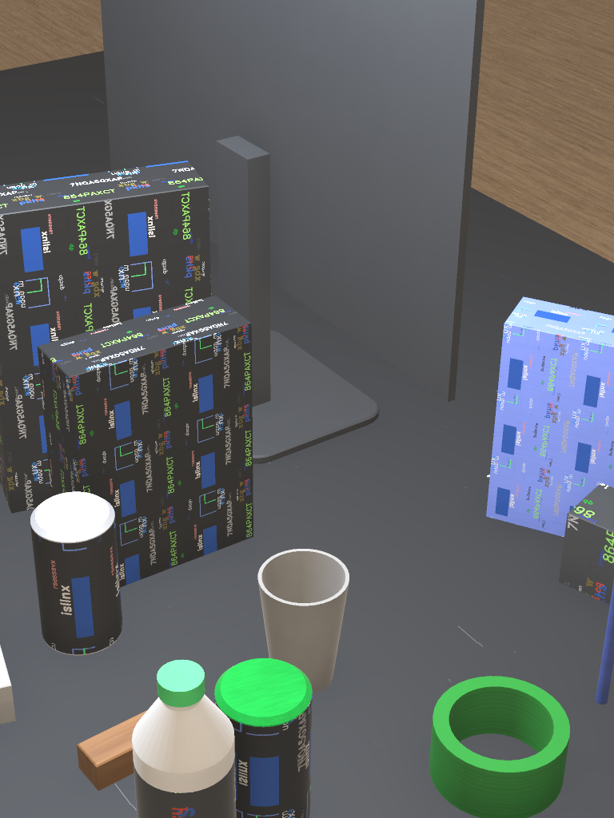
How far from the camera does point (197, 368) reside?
1.221 meters

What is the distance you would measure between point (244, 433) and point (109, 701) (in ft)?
0.851

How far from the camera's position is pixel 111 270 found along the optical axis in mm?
1285

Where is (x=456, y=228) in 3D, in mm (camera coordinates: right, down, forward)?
(119, -145, 1190)

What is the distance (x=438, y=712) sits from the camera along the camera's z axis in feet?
3.576

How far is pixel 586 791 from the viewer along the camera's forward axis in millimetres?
1090

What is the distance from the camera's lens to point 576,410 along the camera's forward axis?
1283 mm

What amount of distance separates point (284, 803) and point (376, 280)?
484mm

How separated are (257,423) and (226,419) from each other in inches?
8.99

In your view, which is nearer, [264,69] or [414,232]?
[414,232]

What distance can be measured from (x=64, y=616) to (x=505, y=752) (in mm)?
360

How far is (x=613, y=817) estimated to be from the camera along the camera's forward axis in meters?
1.069

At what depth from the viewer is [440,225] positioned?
47.51 inches

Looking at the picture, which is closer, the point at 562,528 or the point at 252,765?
the point at 252,765

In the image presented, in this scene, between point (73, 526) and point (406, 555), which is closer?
point (73, 526)

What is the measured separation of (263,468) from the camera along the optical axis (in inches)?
56.78

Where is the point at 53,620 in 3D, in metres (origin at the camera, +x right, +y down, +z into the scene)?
(-0.203, 0.169, 1.191)
